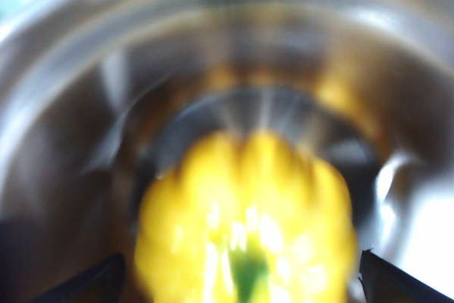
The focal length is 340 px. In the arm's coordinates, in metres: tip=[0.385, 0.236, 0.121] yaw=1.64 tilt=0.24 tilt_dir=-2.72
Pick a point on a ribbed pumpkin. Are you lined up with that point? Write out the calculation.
Ribbed pumpkin: pixel (244, 282)
Where the gripper would land: (245, 263)
Error right in the picture ≈ 0.001 m
Error up in the picture ≈ 0.004 m
Picture right, in the arm's axes = (cos(yaw), sin(yaw)) = (cos(1.64), sin(1.64)) = (-0.069, 0.998)
Picture up, in the arm's axes = (-sin(yaw), cos(yaw)) = (-0.998, -0.069)
Move = error right × picture right + error up × picture up = 0.001 × (-0.069, 0.998) + 0.004 × (-0.998, -0.069) = (-0.004, 0.001) m
Target = tip + move = (0.385, 0.236) + (-0.004, 0.001) = (0.381, 0.237) m
Distance to move = √((-0.004)² + 0.001²) = 0.004 m
Lined up (within 0.02 m)? 0.004 < 0.02, so yes
